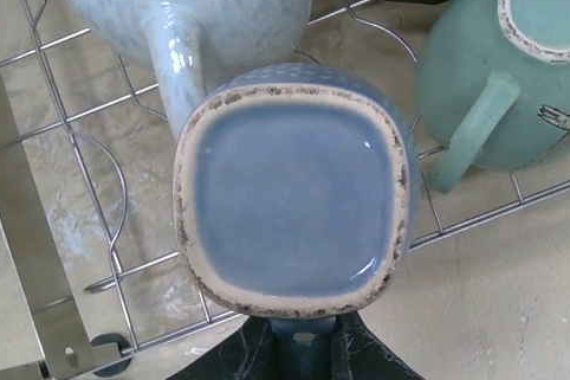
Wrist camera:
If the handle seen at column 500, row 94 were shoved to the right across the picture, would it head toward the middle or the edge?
the edge
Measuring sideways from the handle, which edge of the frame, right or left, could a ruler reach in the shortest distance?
right
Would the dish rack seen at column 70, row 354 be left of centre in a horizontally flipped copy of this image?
no
